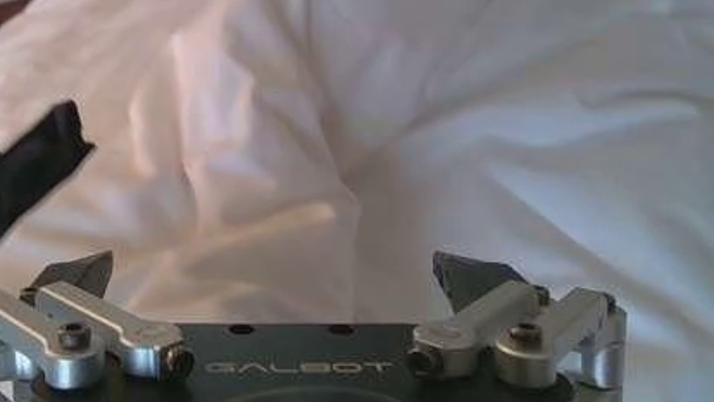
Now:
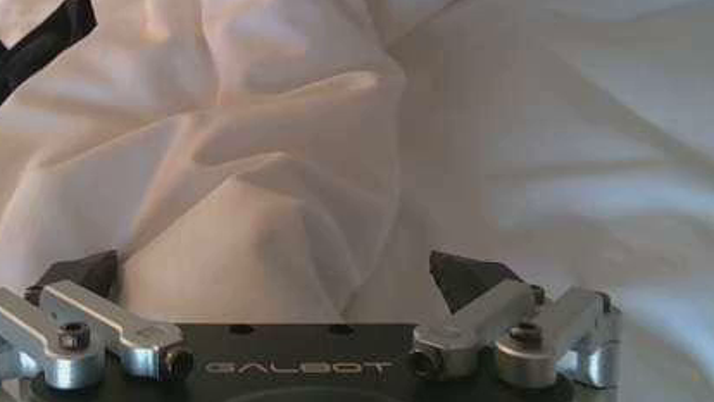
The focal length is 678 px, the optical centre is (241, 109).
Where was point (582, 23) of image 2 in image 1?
[516, 148]
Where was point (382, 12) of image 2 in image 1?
[341, 143]
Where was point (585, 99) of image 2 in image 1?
[519, 219]
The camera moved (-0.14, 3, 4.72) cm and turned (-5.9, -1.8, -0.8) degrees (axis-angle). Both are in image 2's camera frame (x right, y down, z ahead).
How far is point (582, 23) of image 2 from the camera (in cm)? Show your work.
In image 1: (516, 148)
Lens distortion: small
Without the rotation = (516, 148) rotated by (5.9, 1.8, 0.8) degrees = (541, 82)
Disparity in y = 82 − 23 = 59 px
Pixels from centre = 82 − 109 = -27 px
Depth = (focal length × move down − pixels from centre × move ahead) / disparity = (678 × 3 − (-27) × 4.72) / 59 = (2034 − (-127.44)) / 59 = 2161.44 / 59 = 36.6 cm
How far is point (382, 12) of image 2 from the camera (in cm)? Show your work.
In image 1: (341, 143)
Lens distortion: small
Without the rotation = (341, 143) rotated by (5.9, 1.8, 0.8) degrees = (363, 75)
Disparity in y = 75 − 12 = 63 px
Pixels from centre = 75 − 109 = -34 px
Depth = (focal length × move down − pixels from centre × move ahead) / disparity = (678 × 3 − (-34) × 4.72) / 63 = (2034 − (-160.48)) / 63 = 2194.48 / 63 = 34.8 cm
